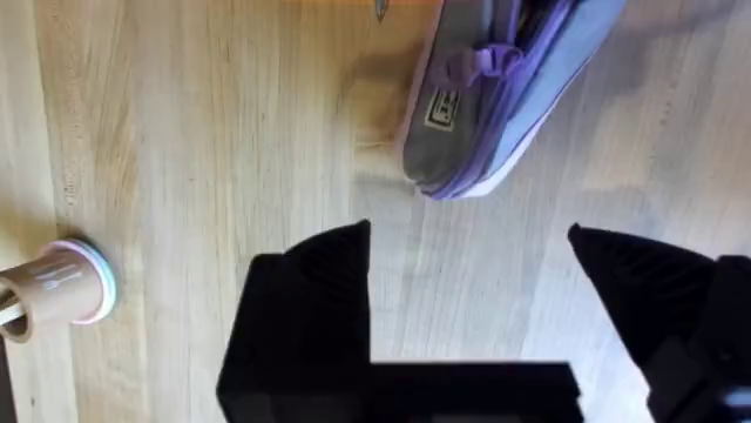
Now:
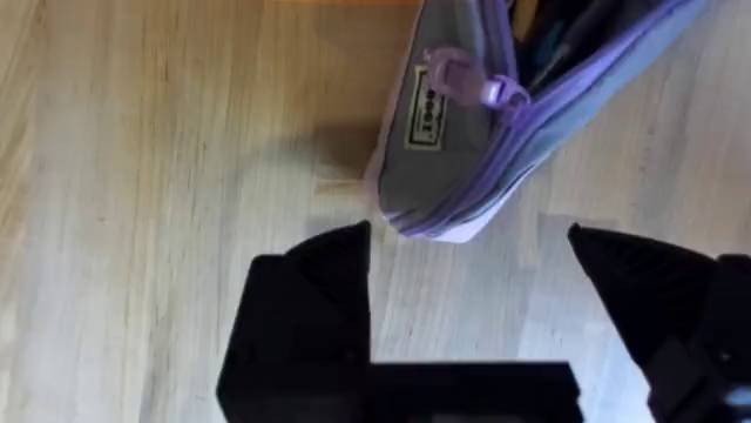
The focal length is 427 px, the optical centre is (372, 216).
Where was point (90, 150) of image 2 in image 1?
[177, 124]
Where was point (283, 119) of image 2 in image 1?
[325, 89]
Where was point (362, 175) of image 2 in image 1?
[393, 138]
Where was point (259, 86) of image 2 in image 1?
[303, 61]
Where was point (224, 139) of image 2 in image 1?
[278, 109]
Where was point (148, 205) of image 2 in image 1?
[224, 166]
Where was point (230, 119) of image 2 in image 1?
[282, 92]
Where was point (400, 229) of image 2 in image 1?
[424, 191]
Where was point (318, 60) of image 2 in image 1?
[352, 34]
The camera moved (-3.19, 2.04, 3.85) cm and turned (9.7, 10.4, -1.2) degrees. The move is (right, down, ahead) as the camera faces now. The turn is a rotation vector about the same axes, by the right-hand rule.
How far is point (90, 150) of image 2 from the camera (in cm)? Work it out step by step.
Same point in image 1: (177, 124)
Lens distortion: small
Without the rotation = (177, 124) rotated by (-9.7, -10.4, 1.2) degrees = (81, 187)
Disparity in y = 187 − 150 = 37 px
Pixels from centre = 187 − 216 = -29 px
Depth = (focal length × move down − pixels from centre × move ahead) ÷ disparity = (427 × 2.04 − (-29) × 3.85) ÷ 37 = (871.08 − (-111.65)) ÷ 37 = 982.73 ÷ 37 = 26.6 cm
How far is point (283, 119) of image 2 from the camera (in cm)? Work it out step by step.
Same point in image 1: (325, 89)
Lens distortion: small
Without the rotation = (325, 89) rotated by (-9.7, -10.4, 1.2) degrees = (249, 160)
Disparity in y = 160 − 119 = 41 px
Pixels from centre = 160 − 216 = -56 px
Depth = (focal length × move down − pixels from centre × move ahead) ÷ disparity = (427 × 2.04 − (-56) × 3.85) ÷ 41 = (871.08 − (-215.6)) ÷ 41 = 1086.68 ÷ 41 = 26.5 cm
